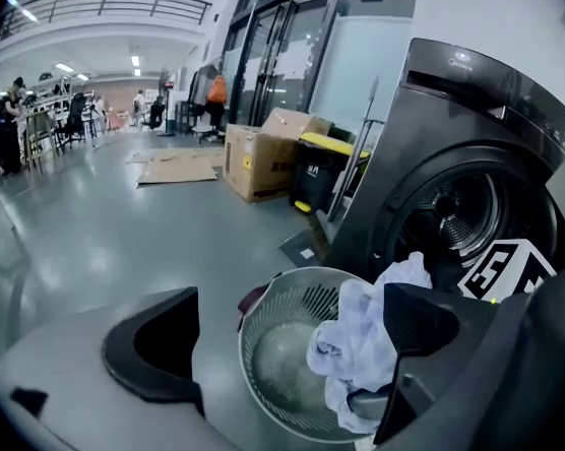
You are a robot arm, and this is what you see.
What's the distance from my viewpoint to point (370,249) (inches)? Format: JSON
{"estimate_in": 13.1}

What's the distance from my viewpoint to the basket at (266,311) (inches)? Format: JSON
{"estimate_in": 13.6}

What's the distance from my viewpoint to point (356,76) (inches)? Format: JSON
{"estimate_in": 37.5}

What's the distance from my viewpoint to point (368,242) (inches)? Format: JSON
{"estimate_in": 12.8}

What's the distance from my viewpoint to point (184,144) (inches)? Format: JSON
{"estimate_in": 79.6}

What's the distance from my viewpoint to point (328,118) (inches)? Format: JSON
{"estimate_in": 51.7}

